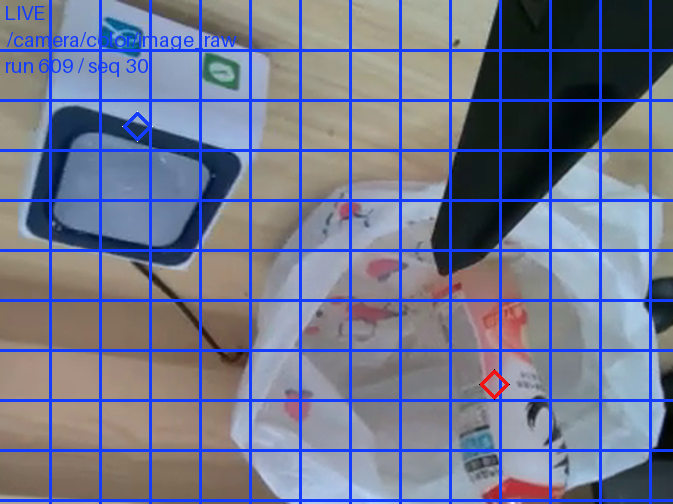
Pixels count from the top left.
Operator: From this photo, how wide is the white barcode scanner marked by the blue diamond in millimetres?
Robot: It measures about 96 millimetres.
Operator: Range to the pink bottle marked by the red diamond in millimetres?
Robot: Around 406 millimetres.
